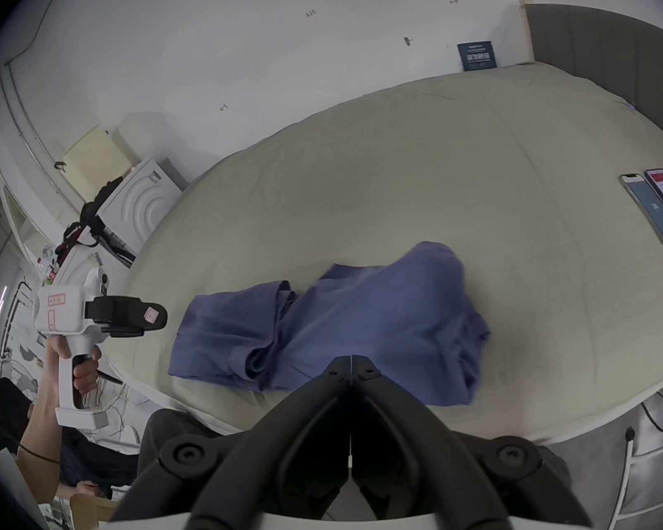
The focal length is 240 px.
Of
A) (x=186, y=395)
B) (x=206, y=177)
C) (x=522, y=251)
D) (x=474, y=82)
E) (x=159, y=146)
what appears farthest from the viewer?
(x=159, y=146)

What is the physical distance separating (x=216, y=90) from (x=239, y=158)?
0.457m

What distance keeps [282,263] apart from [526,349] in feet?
1.109

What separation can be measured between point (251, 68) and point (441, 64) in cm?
89.1

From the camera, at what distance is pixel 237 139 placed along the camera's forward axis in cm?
116.2

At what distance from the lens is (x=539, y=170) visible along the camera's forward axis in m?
0.240

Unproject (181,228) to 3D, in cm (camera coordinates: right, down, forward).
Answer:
(-55.9, -12.9, 75.9)

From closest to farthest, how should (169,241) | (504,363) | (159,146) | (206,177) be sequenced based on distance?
(504,363) → (169,241) → (206,177) → (159,146)

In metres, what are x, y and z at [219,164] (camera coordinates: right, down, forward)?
(-0.642, -0.558, 1.159)

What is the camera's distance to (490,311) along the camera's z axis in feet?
0.624

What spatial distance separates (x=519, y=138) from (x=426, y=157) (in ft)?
0.622

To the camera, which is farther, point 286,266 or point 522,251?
point 286,266

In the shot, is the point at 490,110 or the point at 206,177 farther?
the point at 206,177

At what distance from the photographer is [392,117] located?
531 mm

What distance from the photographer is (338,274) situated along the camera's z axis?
0.944 feet

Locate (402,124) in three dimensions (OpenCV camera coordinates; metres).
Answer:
(0.165, -0.340, 0.482)

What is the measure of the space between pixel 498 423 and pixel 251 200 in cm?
63.2

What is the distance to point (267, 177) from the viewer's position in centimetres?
61.9

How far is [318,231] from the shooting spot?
37.2cm

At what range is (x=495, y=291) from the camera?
0.198 meters

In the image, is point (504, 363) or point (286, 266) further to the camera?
point (286, 266)

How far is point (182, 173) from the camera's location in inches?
54.31

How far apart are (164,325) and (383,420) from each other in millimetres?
369
